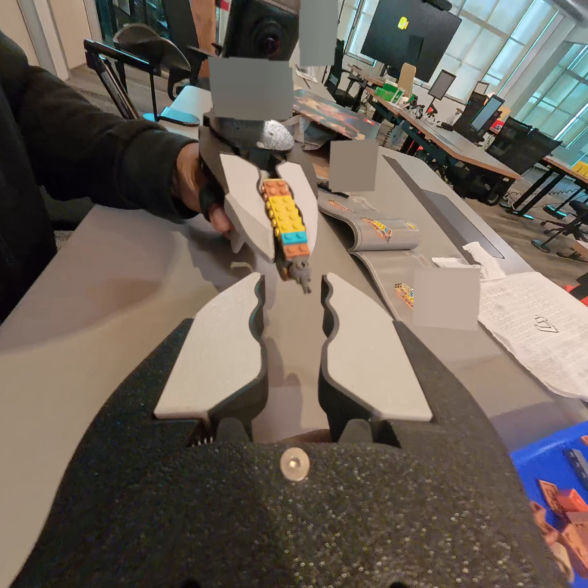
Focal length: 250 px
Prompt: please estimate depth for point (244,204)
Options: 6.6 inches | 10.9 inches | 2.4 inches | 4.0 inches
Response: 6.6 inches

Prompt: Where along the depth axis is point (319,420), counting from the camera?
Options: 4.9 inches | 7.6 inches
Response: 7.6 inches

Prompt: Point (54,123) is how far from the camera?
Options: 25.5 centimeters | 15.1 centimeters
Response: 25.5 centimeters

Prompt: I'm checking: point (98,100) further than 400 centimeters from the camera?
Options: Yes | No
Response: No

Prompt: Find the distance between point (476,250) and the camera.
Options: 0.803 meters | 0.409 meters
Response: 0.409 meters

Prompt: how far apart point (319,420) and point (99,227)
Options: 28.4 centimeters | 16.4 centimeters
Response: 28.4 centimeters

